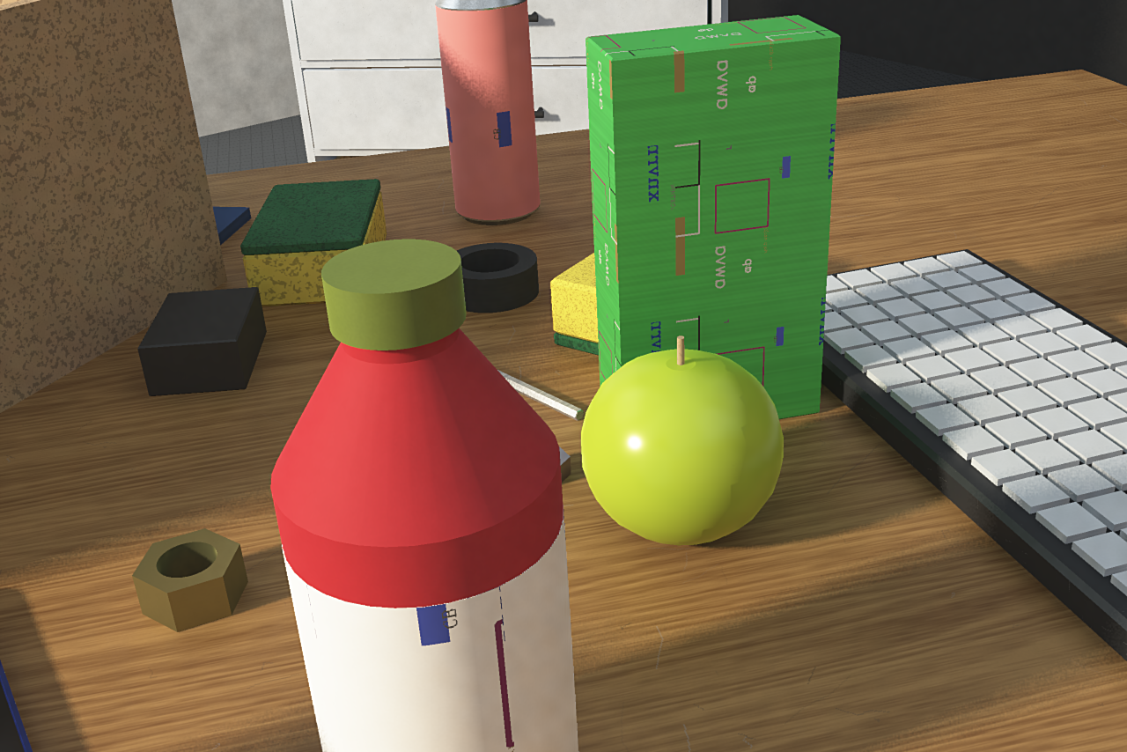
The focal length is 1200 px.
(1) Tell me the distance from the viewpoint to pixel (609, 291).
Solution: 48.4 cm.
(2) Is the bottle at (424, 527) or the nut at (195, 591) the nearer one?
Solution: The bottle.
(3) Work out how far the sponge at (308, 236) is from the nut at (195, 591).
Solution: 27.2 cm.
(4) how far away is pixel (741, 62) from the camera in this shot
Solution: 43.8 cm.
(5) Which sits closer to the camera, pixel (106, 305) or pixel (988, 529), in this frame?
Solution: Pixel (988, 529).
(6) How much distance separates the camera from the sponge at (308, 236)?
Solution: 63.4 cm.
